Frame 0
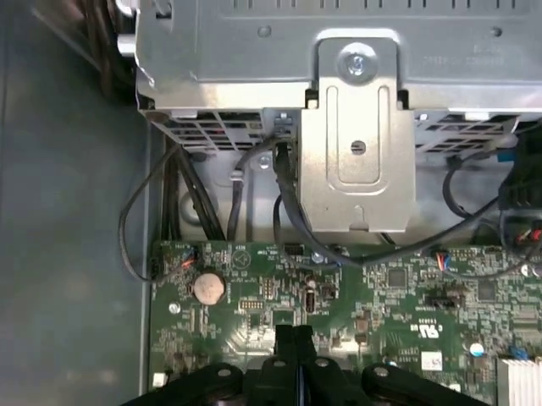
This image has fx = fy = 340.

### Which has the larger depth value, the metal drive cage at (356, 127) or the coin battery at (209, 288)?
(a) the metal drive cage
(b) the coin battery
b

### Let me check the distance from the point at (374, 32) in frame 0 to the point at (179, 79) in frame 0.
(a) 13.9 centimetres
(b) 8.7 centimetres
b

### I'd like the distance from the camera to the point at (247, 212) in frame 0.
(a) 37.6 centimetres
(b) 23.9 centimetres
b

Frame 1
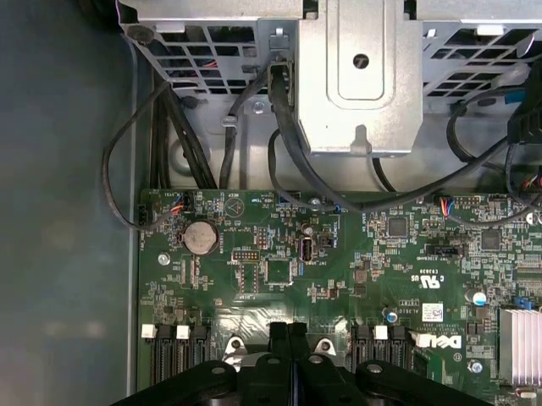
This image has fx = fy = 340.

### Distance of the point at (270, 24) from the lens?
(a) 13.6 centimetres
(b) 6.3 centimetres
a

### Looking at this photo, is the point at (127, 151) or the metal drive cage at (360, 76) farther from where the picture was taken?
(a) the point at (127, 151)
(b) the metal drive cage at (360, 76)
a

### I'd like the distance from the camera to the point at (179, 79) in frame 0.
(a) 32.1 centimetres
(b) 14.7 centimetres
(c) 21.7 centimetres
b

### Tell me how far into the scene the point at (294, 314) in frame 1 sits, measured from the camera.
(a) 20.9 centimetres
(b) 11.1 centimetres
a

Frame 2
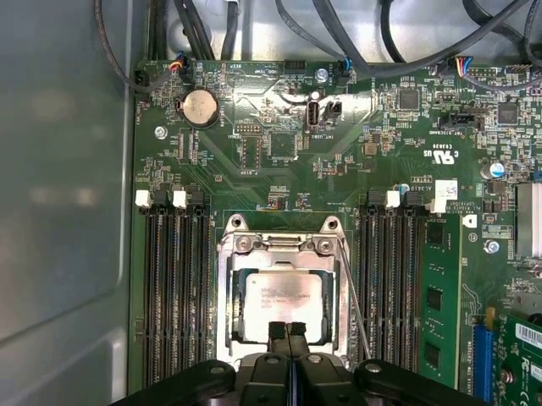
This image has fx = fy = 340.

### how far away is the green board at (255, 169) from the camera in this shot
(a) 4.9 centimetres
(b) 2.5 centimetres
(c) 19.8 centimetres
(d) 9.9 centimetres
c

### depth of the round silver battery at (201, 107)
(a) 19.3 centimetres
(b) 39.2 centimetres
a

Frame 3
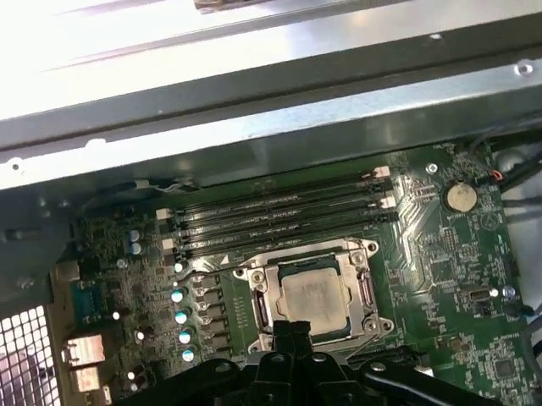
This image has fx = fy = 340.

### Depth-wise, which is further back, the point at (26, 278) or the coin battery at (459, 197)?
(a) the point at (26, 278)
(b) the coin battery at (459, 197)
b

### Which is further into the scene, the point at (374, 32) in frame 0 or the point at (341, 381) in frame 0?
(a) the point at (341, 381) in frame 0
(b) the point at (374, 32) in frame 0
b

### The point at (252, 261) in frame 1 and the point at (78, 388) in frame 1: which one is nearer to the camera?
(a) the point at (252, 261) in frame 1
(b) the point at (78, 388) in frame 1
b

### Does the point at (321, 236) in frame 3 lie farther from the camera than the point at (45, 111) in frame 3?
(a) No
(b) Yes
b

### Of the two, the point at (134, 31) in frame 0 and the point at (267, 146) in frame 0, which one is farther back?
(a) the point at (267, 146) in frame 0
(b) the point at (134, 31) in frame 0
a

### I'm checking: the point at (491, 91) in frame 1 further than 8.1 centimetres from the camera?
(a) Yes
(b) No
a

